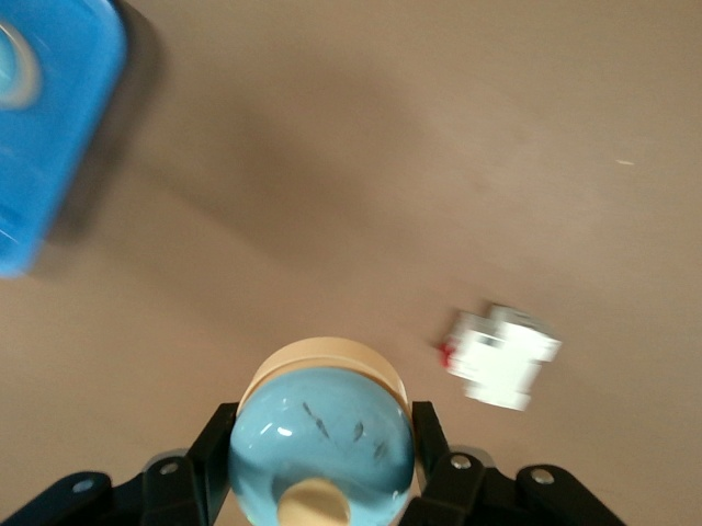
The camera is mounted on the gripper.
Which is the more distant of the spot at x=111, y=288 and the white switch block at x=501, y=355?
the spot at x=111, y=288

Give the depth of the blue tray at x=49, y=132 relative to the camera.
35.4 cm

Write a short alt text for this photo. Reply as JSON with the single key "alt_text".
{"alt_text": "A black gripper holds a shiny light blue rounded object with a cream rim above a brown surface, with a small white block and part of a blue plastic item nearby."}

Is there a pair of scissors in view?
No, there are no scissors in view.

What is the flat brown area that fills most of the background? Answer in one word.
Surface

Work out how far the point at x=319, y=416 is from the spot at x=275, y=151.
26.7 cm

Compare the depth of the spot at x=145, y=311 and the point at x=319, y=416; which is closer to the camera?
the point at x=319, y=416

